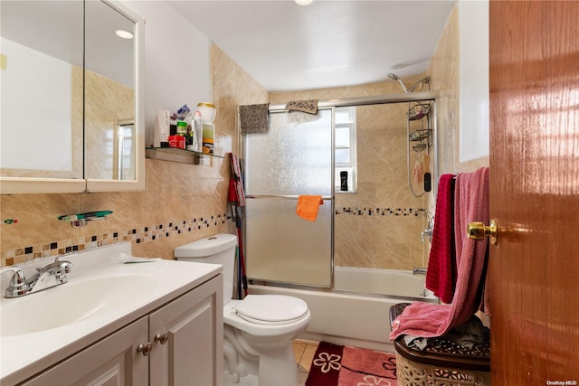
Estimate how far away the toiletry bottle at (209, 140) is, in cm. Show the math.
Edge pixels: (208, 123), (208, 153)
Actual size: about 18.5 cm
Size in pixels = 153 - 123 = 30 px
Focal length: about 280 px
Depth = focal length * actual size / size in pixels = 280 * 18.5 / 30 = 172.7 cm
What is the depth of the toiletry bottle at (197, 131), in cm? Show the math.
Edge pixels: (197, 110), (197, 151)
Actual size: about 24.0 cm
Size in pixels = 151 - 110 = 41 px
Depth = focal length * actual size / size in pixels = 280 * 24.0 / 41 = 163.9 cm
